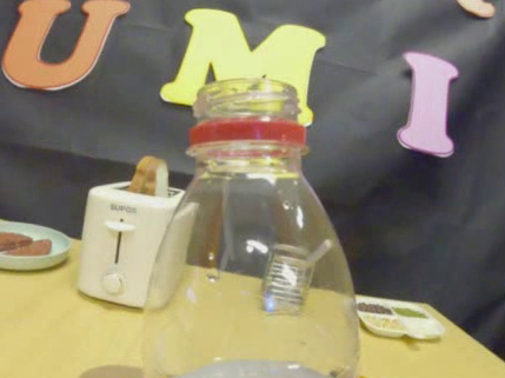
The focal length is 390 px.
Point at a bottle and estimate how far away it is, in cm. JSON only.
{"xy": [253, 335], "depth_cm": 8.8}
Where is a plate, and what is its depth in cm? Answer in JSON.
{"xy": [22, 264], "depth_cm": 48.6}
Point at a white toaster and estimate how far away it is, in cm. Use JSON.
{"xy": [127, 217], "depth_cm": 45.9}
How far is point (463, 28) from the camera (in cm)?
82.9
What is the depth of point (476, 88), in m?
0.838
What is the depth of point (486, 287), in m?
0.900
